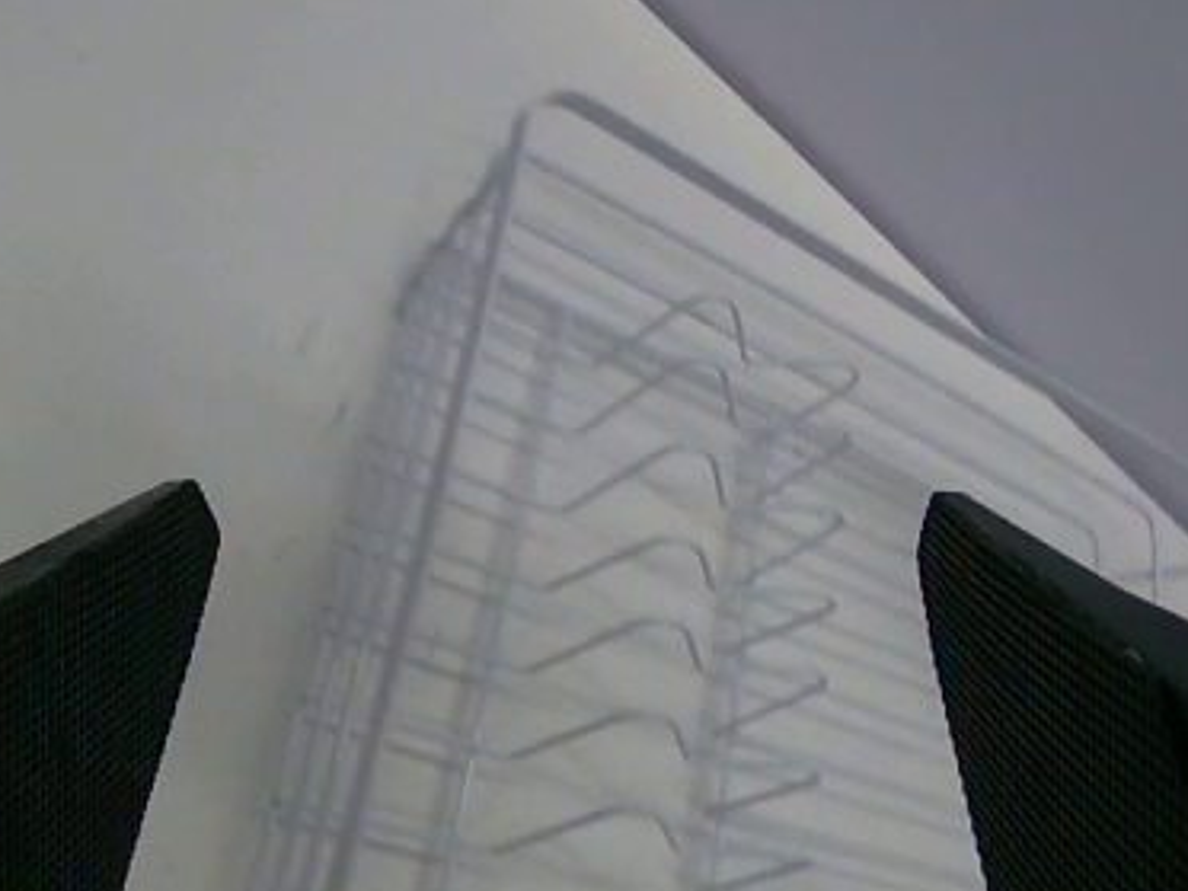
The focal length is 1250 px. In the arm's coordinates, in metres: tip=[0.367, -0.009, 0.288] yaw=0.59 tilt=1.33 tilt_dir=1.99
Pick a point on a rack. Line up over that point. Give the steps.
Rack: at (678, 672)
Spot straight below the gripper: (15, 712)
Offset right in the image ≈ 0.241 m
Offset up in the image ≈ 0.036 m
Image right, in the arm's axes = (cos(yaw), sin(yaw)) = (cos(0.59), sin(0.59)) = (0.831, 0.556)
Image up, in the arm's axes = (-sin(yaw), cos(yaw)) = (-0.556, 0.831)
Move = offset right · image right + offset up · image up = 0.241 · (0.831, 0.556) + 0.036 · (-0.556, 0.831) = (0.180, 0.164) m
Target = tip + move = (0.367, -0.009) + (0.180, 0.164) = (0.547, 0.155) m
Distance to move = √(0.180² + 0.164²) = 0.244 m
Lined up before the move (within 0.02 m)? 0.244 ≥ 0.02, so no
